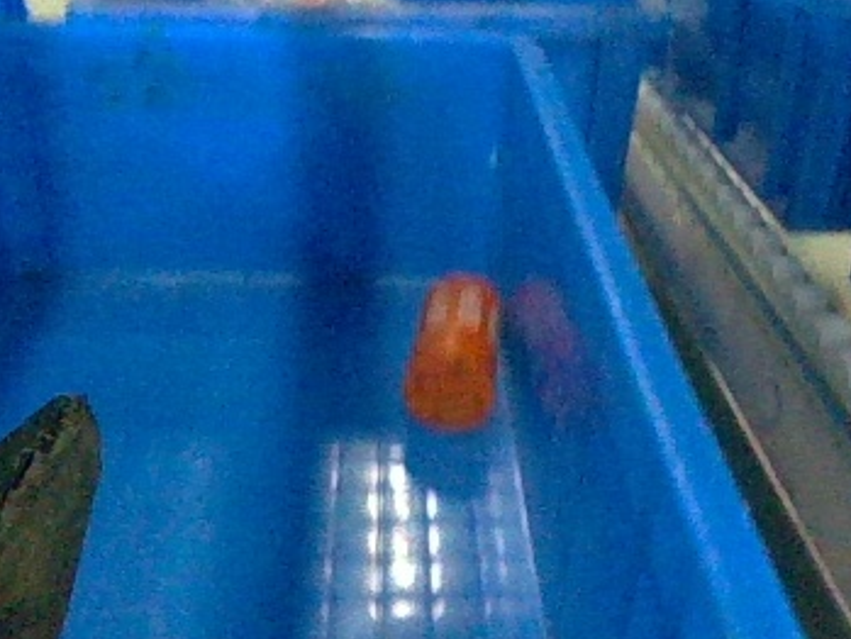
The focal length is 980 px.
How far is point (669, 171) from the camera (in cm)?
81.7
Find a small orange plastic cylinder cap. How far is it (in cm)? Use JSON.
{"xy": [452, 369], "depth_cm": 47.4}
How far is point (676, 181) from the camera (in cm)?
78.7
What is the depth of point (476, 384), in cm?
47.8
